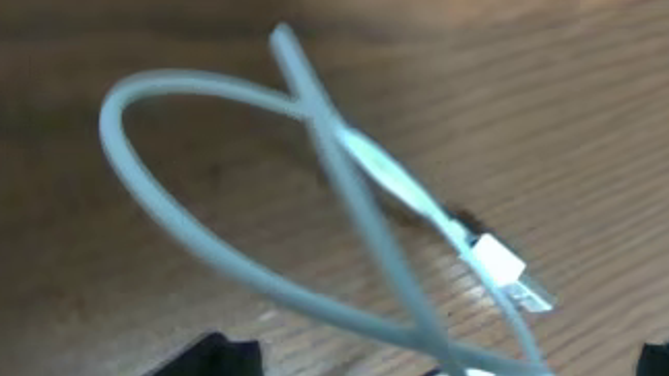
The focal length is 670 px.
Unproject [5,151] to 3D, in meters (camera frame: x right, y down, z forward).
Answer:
(-0.066, -0.008, 0.150)

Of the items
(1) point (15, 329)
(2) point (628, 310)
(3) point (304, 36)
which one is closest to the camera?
(1) point (15, 329)

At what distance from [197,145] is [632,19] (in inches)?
5.65

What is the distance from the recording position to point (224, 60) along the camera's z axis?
16.4 cm

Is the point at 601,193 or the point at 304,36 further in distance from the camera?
the point at 601,193

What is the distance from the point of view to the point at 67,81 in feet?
0.504

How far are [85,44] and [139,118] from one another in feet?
0.064

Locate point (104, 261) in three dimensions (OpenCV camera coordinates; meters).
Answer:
(-0.048, 0.015, 0.154)

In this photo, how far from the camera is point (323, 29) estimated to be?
17.2cm

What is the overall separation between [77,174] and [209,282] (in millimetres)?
36

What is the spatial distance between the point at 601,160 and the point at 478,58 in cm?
5.2

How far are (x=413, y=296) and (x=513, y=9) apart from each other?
0.089 meters

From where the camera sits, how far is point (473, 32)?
0.610 feet

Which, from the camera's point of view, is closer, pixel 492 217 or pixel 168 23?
pixel 168 23

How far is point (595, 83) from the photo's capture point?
0.652 ft

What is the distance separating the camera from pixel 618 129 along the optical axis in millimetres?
200

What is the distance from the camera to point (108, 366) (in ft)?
0.501

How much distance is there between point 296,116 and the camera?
168mm

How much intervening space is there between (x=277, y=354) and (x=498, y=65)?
98 millimetres

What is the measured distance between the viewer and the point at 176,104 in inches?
6.31

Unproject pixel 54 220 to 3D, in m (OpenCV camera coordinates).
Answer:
(-0.057, 0.006, 0.152)

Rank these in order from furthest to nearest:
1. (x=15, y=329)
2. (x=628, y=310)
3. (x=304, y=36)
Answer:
1. (x=628, y=310)
2. (x=304, y=36)
3. (x=15, y=329)
